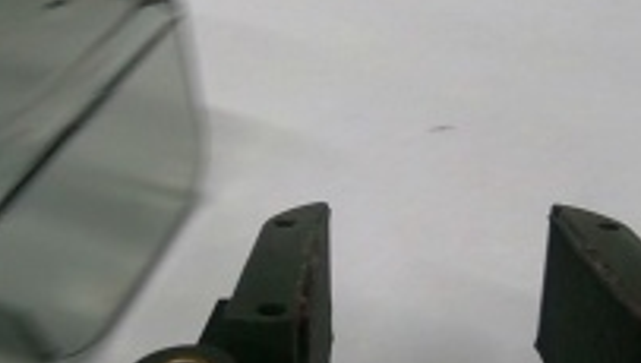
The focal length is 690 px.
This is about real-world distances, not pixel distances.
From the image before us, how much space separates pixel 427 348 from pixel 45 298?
70 millimetres

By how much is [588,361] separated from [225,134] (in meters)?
0.119

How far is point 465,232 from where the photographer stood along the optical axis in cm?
15.3

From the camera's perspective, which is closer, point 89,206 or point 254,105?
point 89,206

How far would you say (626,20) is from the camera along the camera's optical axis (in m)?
0.210

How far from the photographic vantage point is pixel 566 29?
0.207 metres

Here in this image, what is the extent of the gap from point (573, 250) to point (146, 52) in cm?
8.2

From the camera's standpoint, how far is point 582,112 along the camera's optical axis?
0.594 ft

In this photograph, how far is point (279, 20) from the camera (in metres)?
0.213

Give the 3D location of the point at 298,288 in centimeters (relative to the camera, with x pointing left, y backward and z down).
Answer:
(0.2, -8.0, 1.3)

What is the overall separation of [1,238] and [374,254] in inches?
2.96

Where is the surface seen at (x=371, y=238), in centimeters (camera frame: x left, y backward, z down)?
(-1.2, -15.3, 1.3)

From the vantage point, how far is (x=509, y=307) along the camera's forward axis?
0.139m

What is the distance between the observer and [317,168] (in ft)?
0.553

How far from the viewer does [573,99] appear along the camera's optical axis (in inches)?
7.27

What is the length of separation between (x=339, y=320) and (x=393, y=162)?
0.156ft

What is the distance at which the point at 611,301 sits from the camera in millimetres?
74

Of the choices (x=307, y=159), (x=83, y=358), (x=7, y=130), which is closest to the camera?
(x=7, y=130)

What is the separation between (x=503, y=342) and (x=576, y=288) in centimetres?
5.2

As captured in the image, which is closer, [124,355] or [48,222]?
[48,222]

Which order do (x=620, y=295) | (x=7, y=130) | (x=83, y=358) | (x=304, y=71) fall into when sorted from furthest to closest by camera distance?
(x=304, y=71) → (x=83, y=358) → (x=7, y=130) → (x=620, y=295)

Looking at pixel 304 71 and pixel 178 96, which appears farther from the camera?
pixel 304 71

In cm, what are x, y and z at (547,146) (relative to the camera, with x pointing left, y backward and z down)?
(-5.8, -17.2, -0.9)
